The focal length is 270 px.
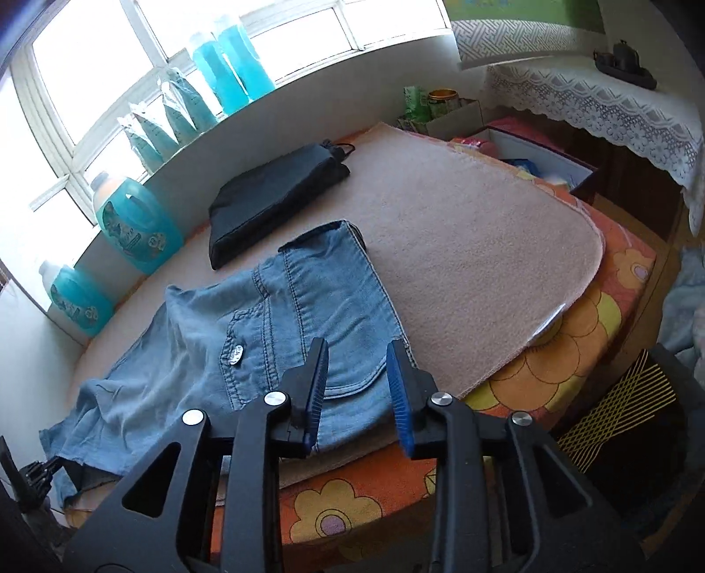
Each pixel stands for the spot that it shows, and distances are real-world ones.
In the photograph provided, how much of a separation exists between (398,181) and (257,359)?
0.934ft

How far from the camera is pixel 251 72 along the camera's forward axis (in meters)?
0.467

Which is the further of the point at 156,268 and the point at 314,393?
the point at 156,268

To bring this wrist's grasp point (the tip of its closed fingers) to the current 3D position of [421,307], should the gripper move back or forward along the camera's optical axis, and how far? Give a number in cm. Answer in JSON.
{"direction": "forward", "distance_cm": 8.2}

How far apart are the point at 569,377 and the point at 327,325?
0.185 metres

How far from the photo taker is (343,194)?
381mm

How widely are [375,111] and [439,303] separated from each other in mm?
561

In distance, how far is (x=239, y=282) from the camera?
270mm

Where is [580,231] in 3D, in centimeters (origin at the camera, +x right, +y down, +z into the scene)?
(21.8, -4.7, 19.0)

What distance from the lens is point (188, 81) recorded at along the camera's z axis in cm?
46.7

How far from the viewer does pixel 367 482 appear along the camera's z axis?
0.137m

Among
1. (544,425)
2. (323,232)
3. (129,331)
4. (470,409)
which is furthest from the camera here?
(129,331)

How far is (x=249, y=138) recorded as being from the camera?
50.7cm

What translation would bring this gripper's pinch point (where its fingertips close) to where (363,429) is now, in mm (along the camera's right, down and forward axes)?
(5, 57, 22)

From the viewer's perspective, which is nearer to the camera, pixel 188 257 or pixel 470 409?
pixel 470 409

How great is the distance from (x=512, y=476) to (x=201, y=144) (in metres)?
0.661

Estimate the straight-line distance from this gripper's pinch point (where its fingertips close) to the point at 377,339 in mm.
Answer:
62

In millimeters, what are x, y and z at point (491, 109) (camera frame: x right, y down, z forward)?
(440, -543, 659)

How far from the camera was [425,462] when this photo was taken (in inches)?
5.26

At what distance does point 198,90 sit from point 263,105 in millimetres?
262

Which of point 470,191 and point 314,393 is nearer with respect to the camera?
point 314,393

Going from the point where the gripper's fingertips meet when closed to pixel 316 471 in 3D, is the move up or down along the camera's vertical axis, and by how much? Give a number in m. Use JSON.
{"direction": "down", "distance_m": 0.094}

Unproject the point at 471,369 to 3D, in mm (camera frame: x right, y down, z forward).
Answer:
(79, 60, 162)

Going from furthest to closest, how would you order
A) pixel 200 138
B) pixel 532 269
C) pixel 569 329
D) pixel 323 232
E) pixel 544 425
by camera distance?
pixel 200 138 → pixel 323 232 → pixel 532 269 → pixel 569 329 → pixel 544 425

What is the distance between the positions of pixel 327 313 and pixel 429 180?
228 mm

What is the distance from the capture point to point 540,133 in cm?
56.3

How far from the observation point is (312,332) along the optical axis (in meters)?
0.211
